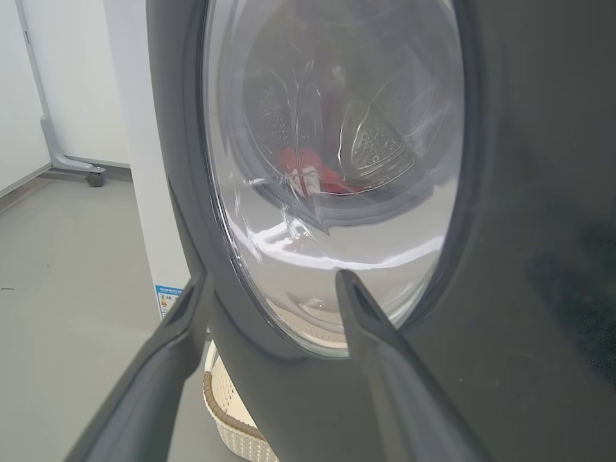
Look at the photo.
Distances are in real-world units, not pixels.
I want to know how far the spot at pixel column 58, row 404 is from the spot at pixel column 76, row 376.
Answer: About 4.5 centimeters, straight-line.
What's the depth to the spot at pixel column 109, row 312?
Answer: Looks like 53.6 centimeters.
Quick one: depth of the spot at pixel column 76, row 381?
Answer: It's roughly 42.7 centimeters from the lens.
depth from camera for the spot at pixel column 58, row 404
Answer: Depth: 39.6 centimeters.
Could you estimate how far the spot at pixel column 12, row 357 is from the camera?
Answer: Around 41.7 centimeters.
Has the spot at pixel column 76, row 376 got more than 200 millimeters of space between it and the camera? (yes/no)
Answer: Yes
